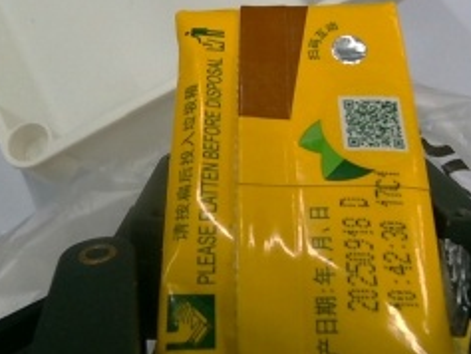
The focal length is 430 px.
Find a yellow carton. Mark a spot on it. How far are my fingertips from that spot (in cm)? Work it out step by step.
Where the fingertips would meet: pixel (299, 191), depth ≈ 11.2 cm
Yellow carton: pixel (303, 301), depth ≈ 6.7 cm
Forward = object depth − fingertip depth = 6.7 − 11.2 = -4.5 cm
Right of the fingertips ≈ -0.3 cm
Down from the fingertips ≈ 1.4 cm
Straight-line distance = √(forward² + right² + down²) = √((-4.5)² + (-0.3)² + 1.4²) = 4.7 cm
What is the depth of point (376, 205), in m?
0.072
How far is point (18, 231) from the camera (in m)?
0.228
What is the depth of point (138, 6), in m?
0.277
